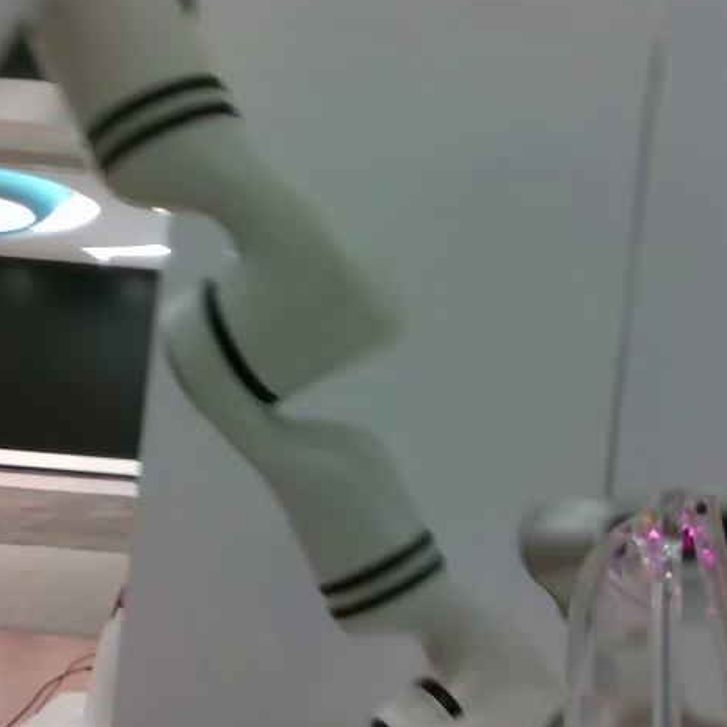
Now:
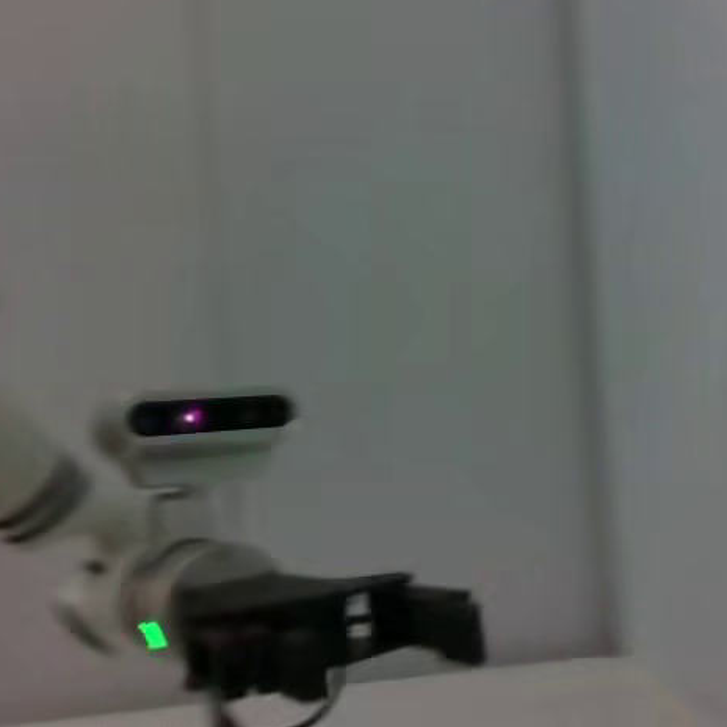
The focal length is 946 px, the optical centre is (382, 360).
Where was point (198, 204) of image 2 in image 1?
[622, 242]
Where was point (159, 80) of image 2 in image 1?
[595, 109]
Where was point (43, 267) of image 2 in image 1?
[454, 298]
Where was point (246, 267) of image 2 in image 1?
[669, 314]
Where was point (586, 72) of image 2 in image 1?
out of view
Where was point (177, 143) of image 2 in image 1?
[607, 176]
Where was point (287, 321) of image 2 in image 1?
[710, 381]
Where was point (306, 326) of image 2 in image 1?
out of view
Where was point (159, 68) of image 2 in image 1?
[597, 96]
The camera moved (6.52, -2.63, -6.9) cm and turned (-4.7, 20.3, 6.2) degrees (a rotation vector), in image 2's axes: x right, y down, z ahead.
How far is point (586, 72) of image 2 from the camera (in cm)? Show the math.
Match in image 1: out of view, so can't triangulate
Depth: about 90.4 cm
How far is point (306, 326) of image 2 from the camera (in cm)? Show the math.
Match in image 1: out of view, so can't triangulate
Depth: about 86.9 cm
